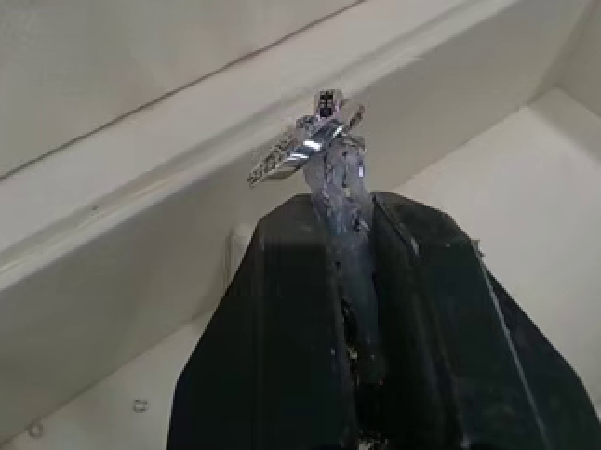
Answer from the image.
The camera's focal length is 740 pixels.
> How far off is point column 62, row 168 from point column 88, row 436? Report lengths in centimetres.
5.9 centimetres.
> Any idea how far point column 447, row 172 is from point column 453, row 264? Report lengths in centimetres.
15.0 centimetres.
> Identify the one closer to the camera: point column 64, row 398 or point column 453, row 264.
Point column 453, row 264.
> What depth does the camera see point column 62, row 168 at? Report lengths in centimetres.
14.4 centimetres.
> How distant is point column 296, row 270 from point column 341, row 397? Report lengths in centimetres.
1.5 centimetres.
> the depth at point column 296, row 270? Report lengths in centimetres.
7.4 centimetres.
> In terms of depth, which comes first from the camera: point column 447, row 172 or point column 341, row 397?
Point column 341, row 397.
